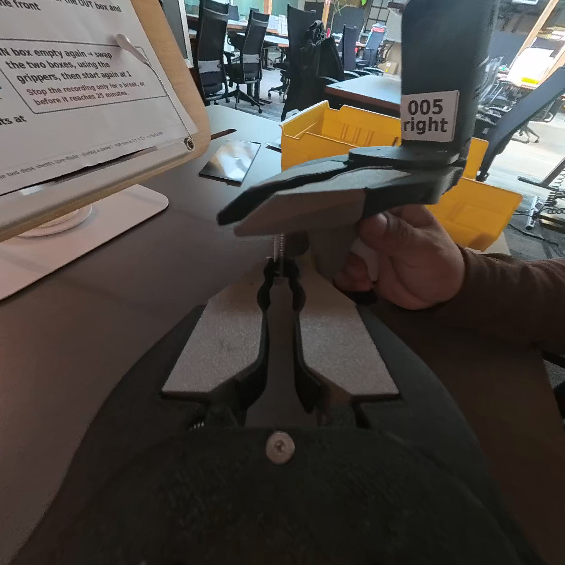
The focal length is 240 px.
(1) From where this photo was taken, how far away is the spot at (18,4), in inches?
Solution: 6.2 inches.
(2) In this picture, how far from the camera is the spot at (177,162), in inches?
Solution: 9.7 inches.
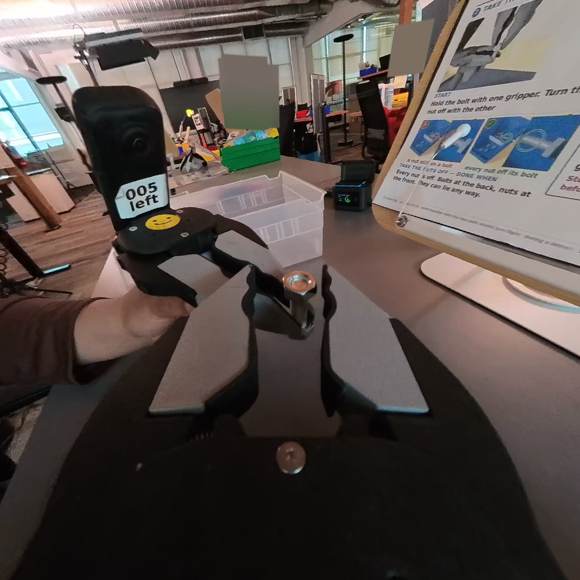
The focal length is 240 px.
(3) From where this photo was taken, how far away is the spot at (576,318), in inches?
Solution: 8.9 inches.
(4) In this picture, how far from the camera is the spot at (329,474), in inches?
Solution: 1.9 inches.
